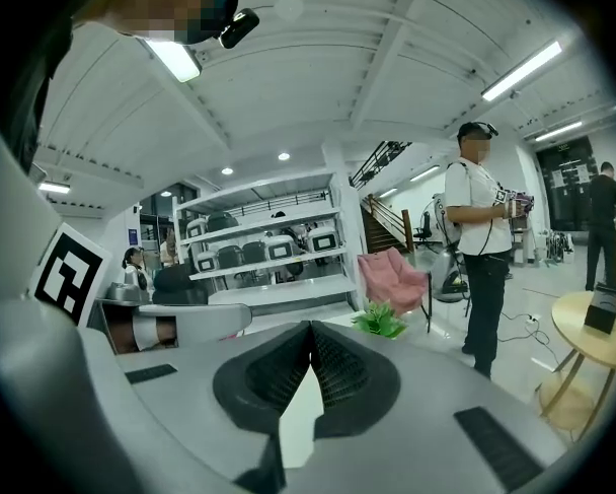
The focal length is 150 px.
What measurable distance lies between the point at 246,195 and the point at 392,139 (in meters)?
2.496

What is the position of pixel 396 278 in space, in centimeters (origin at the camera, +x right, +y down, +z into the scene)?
(115.1, 41.2, 179.7)

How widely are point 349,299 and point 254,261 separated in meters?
1.452

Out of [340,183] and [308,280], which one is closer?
[340,183]

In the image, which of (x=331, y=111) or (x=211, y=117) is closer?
(x=211, y=117)

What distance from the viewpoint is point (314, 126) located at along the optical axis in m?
1.985

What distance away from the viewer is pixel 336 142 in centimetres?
202.8

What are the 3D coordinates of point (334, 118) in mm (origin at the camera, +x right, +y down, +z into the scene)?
(402, -1966, 1896)

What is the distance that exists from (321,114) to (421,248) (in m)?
4.837

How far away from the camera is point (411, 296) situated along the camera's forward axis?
138.3 cm

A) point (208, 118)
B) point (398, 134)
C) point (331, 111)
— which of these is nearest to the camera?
point (208, 118)

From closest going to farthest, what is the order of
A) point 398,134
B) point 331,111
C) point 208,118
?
point 208,118 < point 331,111 < point 398,134

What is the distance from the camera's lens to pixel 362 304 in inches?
62.99

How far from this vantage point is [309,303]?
7.827 ft

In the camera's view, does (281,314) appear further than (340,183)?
Yes

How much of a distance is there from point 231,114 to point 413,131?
297.0cm

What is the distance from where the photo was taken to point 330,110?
1717mm

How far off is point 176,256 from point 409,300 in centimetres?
298.2

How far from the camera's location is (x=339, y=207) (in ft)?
5.119

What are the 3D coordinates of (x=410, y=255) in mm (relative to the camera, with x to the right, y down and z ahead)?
(3090, 250, 4067)

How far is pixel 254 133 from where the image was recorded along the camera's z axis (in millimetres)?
1947

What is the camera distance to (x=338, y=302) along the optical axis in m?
2.231

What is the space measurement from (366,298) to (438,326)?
1.007 metres
